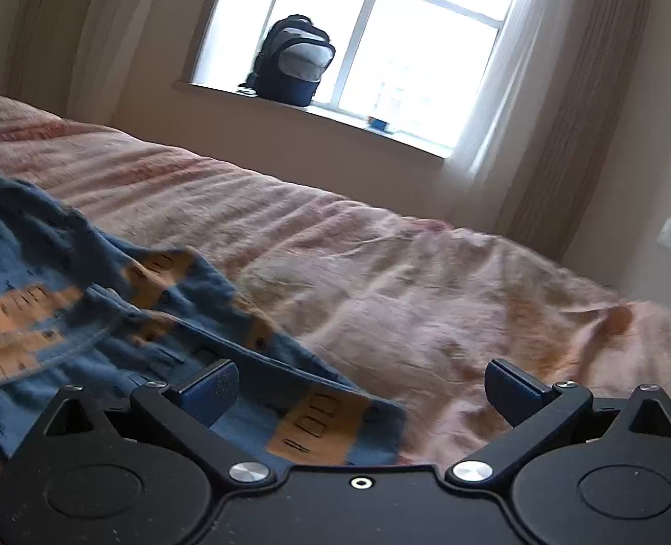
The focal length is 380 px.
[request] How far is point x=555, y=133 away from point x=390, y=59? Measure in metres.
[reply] Approx. 1.117 m.
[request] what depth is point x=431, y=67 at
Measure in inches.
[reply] Approx. 76.8 in.
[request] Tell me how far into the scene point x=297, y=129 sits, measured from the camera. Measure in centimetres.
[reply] Approx. 158.7 cm.
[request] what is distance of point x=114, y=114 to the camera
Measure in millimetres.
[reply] Approx. 1619 mm.
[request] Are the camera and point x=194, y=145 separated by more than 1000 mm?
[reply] Yes.
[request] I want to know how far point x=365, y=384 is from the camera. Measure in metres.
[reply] Approx. 0.252 m.
